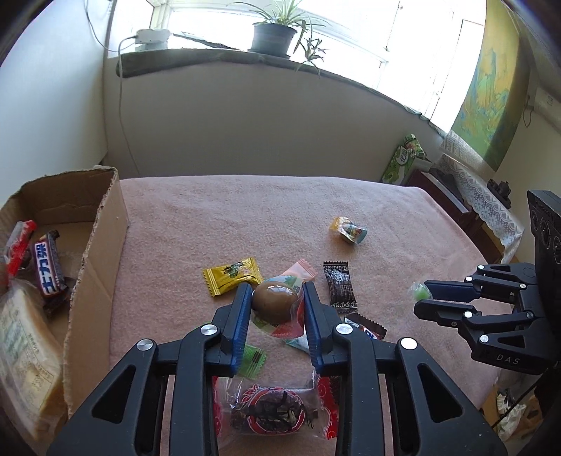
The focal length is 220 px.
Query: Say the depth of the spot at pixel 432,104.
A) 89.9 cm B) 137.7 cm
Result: B
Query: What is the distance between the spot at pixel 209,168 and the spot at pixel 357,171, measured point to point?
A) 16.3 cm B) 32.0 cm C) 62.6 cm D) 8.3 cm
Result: C
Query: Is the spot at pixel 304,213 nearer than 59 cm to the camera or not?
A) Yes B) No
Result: A
